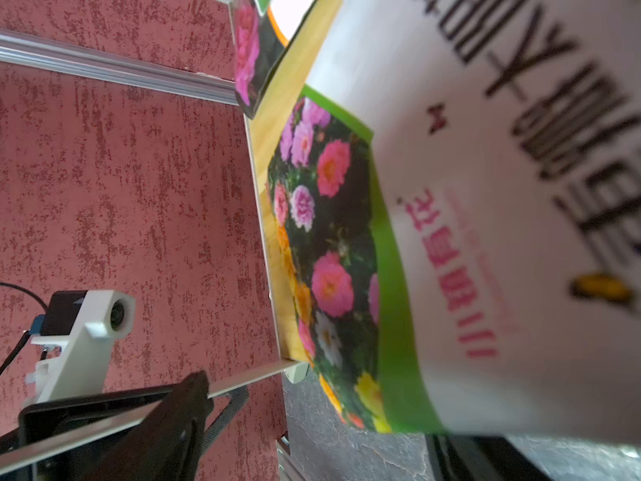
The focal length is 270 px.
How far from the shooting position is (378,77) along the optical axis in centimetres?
7.1

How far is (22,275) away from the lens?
39.3 centimetres

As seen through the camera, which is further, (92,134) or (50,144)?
(92,134)

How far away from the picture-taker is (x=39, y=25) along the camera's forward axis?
403mm

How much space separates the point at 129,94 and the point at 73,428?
0.582 metres

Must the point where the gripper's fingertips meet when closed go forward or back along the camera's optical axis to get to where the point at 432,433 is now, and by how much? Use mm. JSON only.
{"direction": "back", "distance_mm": 30}

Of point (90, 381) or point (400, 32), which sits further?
point (90, 381)

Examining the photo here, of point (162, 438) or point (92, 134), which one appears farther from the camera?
point (92, 134)

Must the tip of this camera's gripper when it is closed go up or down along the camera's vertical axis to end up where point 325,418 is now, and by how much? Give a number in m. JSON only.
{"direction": "down", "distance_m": 0.197}

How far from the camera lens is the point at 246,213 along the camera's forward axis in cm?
60.6

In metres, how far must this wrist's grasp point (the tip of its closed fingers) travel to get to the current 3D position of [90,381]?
0.187

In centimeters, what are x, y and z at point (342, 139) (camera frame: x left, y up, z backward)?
(-0.6, 2.9, -8.1)

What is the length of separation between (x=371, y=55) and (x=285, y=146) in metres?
0.048

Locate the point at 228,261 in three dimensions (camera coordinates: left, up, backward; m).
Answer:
(0.198, -0.042, -0.569)

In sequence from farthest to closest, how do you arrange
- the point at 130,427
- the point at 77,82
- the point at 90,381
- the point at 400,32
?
the point at 77,82
the point at 90,381
the point at 130,427
the point at 400,32

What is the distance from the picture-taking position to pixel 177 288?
0.509 meters

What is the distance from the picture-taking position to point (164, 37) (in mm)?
465

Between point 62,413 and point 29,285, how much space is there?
1.406 ft

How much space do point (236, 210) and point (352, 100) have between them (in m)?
0.552

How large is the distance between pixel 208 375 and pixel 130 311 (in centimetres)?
37.2

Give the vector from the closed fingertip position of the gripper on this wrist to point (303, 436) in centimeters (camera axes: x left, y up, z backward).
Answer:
(2.7, -26.4, -37.2)

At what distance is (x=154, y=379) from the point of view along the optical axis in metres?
0.470

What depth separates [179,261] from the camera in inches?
20.37

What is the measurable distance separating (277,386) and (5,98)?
684mm

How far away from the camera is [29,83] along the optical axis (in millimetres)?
427

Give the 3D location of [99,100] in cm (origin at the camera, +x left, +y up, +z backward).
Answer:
(41.2, 24.3, -47.9)

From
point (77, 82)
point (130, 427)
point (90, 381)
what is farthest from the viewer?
point (77, 82)
